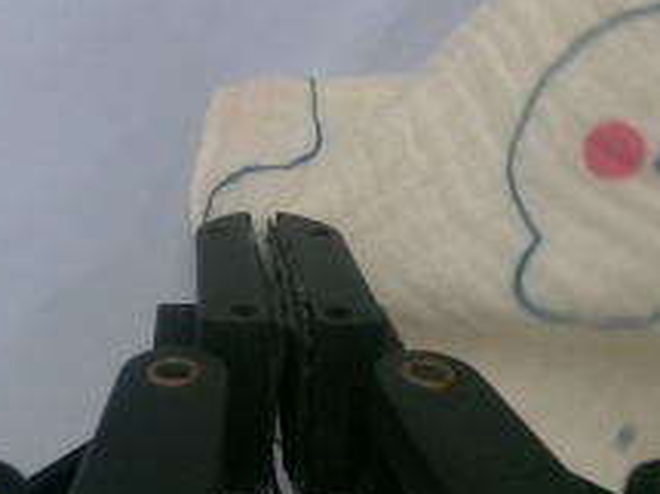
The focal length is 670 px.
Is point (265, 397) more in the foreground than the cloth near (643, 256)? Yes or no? Yes.
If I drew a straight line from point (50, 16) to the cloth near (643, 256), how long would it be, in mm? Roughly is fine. Approx. 138 millimeters.
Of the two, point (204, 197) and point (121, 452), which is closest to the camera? Point (121, 452).
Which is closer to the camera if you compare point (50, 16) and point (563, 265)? Point (563, 265).
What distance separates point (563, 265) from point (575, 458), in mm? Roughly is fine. Approx. 33 millimeters.
